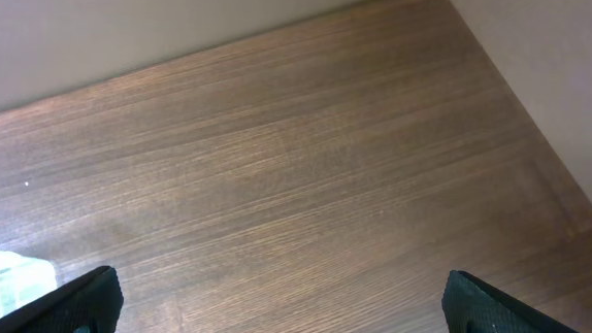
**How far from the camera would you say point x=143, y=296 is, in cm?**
34.5 centimeters

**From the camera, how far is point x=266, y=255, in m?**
0.367 meters

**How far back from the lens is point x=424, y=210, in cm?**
39.7 centimeters

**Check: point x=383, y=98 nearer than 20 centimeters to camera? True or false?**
false

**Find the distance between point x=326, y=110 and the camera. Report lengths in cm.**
43.2 centimeters

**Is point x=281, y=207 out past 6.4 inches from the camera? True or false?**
true

